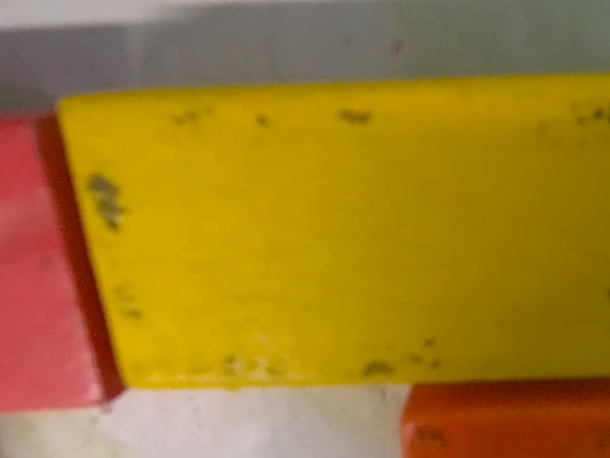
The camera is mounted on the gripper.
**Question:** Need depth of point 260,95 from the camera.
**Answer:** around 6.6 cm

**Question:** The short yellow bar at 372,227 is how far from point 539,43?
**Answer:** around 2.8 cm

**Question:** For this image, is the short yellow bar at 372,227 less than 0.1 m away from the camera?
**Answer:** yep

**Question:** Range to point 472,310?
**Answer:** around 6.3 cm

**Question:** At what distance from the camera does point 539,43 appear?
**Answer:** around 6.8 cm

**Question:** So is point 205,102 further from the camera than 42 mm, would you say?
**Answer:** yep

